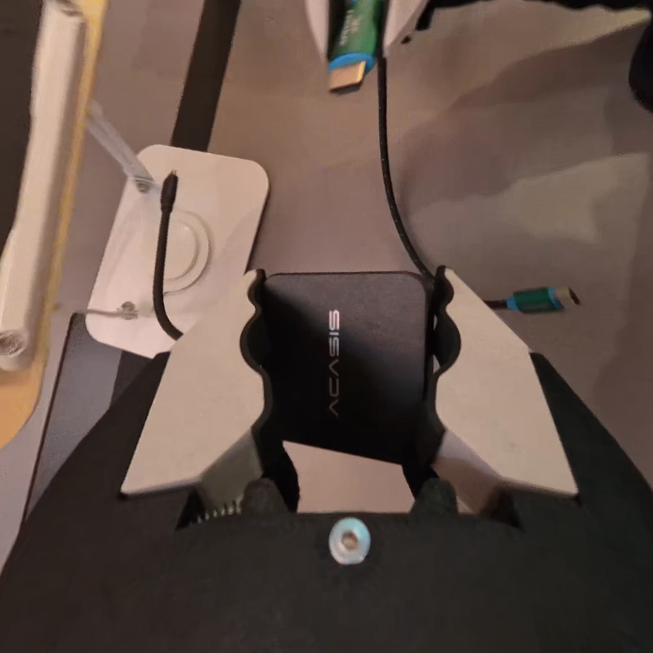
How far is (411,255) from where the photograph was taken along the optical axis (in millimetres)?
304

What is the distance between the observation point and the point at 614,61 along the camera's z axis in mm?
274

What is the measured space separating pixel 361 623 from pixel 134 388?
67mm

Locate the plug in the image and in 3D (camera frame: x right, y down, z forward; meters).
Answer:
(352, 35), at (0.010, -0.106, 0.116)

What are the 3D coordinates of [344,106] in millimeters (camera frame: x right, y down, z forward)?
(20, -229, 334)

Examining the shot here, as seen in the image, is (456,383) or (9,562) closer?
(9,562)

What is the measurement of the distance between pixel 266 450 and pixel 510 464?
0.161 feet

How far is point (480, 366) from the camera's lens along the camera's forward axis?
83 millimetres

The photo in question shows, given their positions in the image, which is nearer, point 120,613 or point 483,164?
point 120,613

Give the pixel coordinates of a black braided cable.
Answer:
[389,183]

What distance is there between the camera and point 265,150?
35.4cm

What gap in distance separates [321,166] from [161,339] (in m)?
0.244

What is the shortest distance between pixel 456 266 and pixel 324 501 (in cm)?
25.0

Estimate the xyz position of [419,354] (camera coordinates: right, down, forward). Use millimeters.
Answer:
(28, 8, 101)

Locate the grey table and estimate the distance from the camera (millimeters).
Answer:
(515,174), 292 millimeters

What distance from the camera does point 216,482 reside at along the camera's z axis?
6.7 centimetres

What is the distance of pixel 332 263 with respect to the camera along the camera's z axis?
331mm

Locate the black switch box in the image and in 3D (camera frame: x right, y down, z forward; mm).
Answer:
[341,357], at (6, 10, 111)

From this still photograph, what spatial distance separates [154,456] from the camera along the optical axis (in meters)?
0.069

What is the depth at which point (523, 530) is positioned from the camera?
0.175ft

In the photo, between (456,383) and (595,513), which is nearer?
(595,513)
